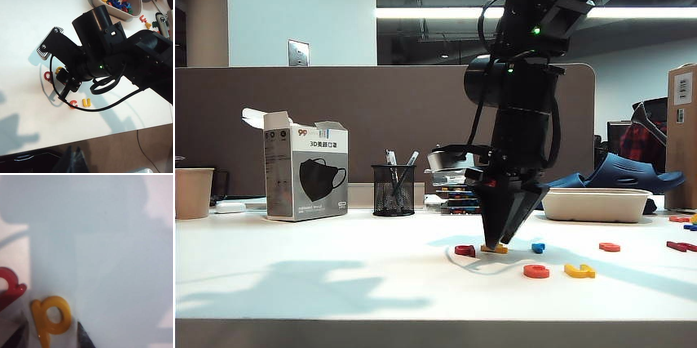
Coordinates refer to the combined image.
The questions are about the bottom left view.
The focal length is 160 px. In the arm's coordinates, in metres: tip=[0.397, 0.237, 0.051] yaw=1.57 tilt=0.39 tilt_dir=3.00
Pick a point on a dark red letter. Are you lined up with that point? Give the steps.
Dark red letter: pixel (0, 290)
Going straight down, the gripper lands at: (52, 317)
Error right in the image: about -0.031 m
Error up in the image: about 0.018 m
Image right, in the arm's axes = (cos(yaw), sin(yaw)) = (cos(1.57), sin(1.57)) = (0.001, 1.000)
Image up, in the arm's axes = (-sin(yaw), cos(yaw)) = (-1.000, 0.001)
Move = error right * image right + error up * image up = -0.031 * (0.001, 1.000) + 0.018 * (-1.000, 0.001) = (-0.018, -0.031) m
New position = tip + move = (0.397, 0.237) + (-0.018, -0.031) = (0.379, 0.206) m
Length of the move = sqrt((-0.018)^2 + (-0.031)^2) = 0.036 m
Lined up (within 0.02 m)? 0.036 >= 0.02, so no
